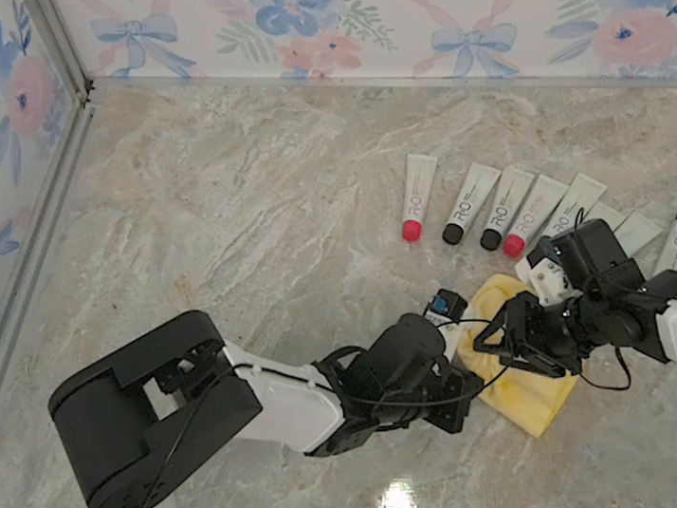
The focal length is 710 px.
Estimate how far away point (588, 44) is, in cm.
121.6
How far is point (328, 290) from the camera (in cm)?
98.8
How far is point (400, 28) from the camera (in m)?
1.18
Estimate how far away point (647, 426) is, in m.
0.87
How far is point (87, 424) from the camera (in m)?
0.49
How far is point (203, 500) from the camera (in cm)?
81.3
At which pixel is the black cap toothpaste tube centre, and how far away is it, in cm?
(513, 184), 108.5 cm
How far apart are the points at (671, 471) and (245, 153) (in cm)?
73.8
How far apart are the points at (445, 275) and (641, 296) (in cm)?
37.4
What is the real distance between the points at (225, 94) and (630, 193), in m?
0.68
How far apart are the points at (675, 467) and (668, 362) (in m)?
0.28
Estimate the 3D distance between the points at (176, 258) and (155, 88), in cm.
35.2
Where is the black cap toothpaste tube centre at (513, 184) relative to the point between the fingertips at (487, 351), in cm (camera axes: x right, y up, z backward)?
7.3, 19.6, -21.7
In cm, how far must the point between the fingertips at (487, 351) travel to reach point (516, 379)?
4.8
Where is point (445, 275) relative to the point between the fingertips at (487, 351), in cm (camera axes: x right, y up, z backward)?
-4.0, 7.1, -13.2
